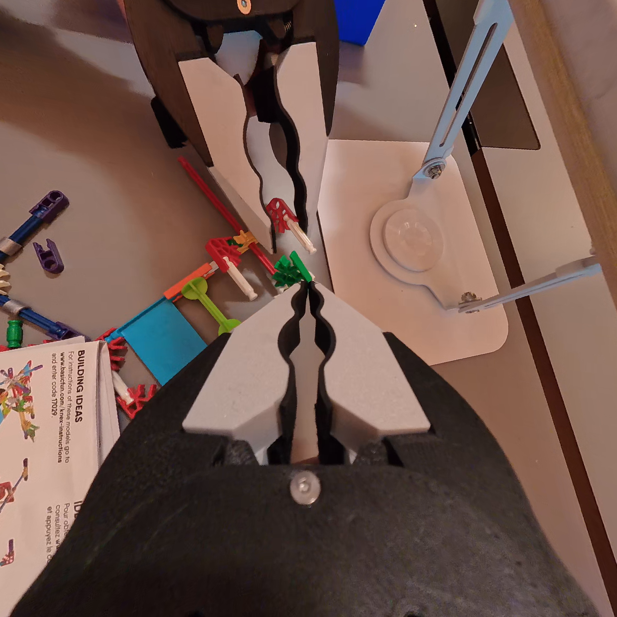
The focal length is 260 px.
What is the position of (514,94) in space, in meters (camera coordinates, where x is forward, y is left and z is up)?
(0.334, -0.266, 0.276)

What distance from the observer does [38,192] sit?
0.189m

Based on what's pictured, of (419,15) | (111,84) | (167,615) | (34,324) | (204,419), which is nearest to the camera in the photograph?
(167,615)

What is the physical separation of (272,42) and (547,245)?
33.4 cm

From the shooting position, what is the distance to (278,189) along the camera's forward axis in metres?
0.233

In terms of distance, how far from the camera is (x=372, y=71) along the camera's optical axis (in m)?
0.291

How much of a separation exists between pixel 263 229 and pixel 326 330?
0.095m

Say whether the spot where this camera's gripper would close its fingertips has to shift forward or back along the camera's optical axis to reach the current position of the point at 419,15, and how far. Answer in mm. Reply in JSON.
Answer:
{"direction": "forward", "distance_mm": 177}

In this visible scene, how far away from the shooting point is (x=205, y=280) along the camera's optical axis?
0.630ft

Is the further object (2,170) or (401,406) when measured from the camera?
(2,170)

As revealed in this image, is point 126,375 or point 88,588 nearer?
point 88,588

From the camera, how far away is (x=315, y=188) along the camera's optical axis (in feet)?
0.541

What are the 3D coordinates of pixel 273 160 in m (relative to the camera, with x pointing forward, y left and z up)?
(0.238, 0.032, 0.136)

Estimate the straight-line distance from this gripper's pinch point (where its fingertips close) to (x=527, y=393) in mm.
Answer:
241

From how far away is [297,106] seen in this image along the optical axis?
0.454 ft

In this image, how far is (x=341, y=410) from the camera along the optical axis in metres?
0.069

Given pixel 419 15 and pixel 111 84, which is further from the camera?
pixel 419 15

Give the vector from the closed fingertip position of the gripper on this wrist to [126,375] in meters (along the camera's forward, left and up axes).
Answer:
(0.024, 0.125, -0.061)

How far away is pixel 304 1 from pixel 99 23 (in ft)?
0.791

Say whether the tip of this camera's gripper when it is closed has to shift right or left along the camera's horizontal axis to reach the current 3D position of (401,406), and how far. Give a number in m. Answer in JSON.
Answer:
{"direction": "right", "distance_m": 0.024}

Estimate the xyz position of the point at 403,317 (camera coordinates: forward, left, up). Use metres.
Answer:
(0.228, -0.084, -0.008)

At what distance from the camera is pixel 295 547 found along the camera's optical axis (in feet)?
0.138

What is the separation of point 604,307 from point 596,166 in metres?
0.316

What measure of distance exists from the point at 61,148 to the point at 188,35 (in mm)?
166

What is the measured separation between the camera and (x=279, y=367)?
80 mm

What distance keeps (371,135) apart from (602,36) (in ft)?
0.738

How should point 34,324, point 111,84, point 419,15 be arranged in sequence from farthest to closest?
point 419,15
point 111,84
point 34,324
